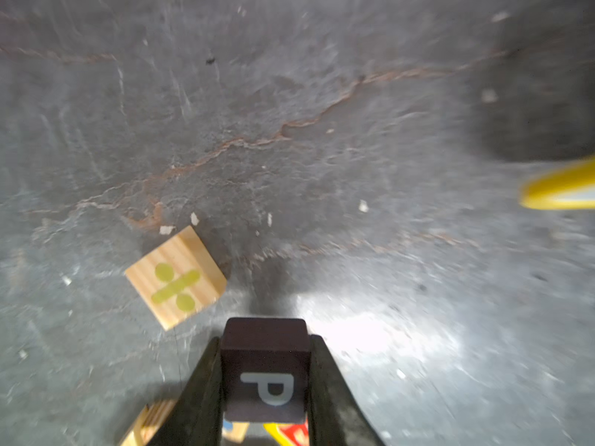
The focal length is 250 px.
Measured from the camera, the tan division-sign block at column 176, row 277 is 102 mm away.
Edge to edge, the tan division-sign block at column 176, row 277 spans 33 mm.
